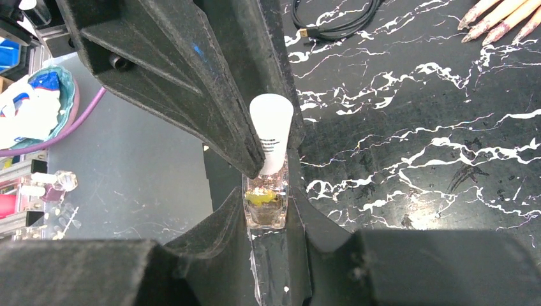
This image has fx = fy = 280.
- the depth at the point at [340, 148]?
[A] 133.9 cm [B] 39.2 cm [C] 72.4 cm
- B
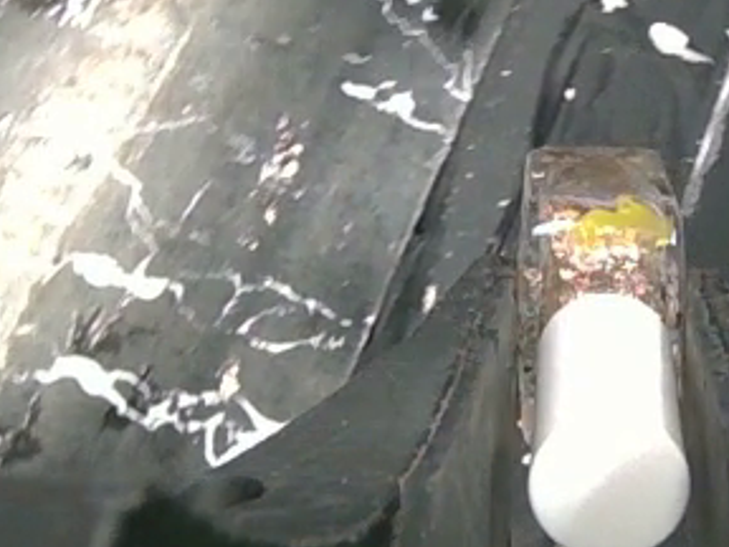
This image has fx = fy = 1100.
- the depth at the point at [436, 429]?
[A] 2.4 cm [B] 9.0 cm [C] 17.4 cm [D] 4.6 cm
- B
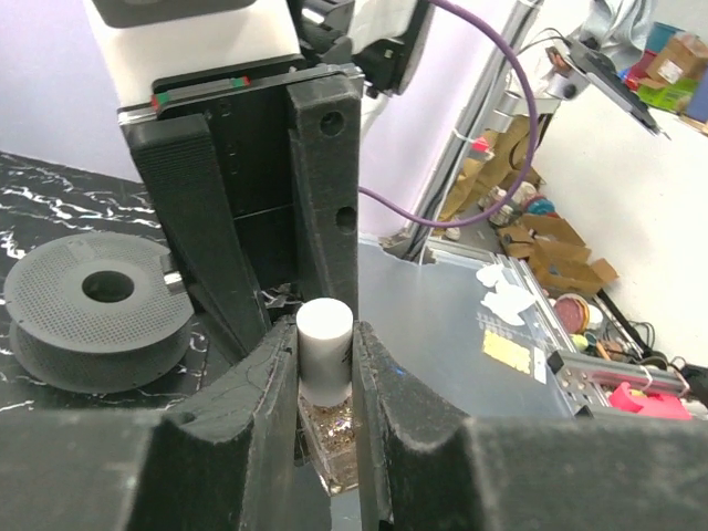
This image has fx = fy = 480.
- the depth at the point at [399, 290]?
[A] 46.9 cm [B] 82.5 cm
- B
